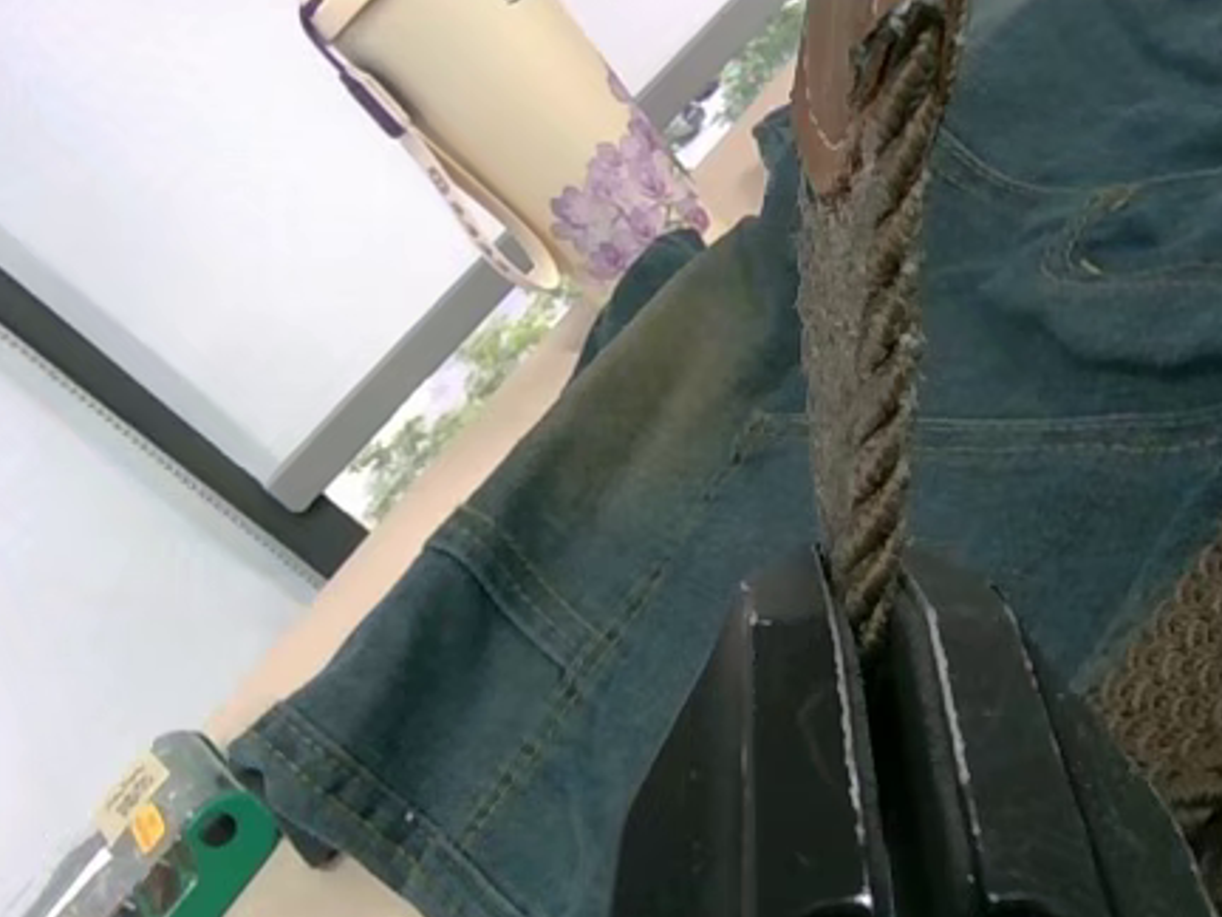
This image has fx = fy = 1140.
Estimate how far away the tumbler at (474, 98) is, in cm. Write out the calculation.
Real size: about 7.7 cm
Edge pixels: (407, 146), (578, 25)
Apparent size = sqrt((578 - 407)^2 + (146 - 25)^2) = 209 px
Distance = focal length * real size / apparent size = 1140 * 7.7 / 209 = 42.0 cm
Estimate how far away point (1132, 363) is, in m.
0.22
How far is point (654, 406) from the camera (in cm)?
33.8
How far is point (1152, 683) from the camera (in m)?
0.15
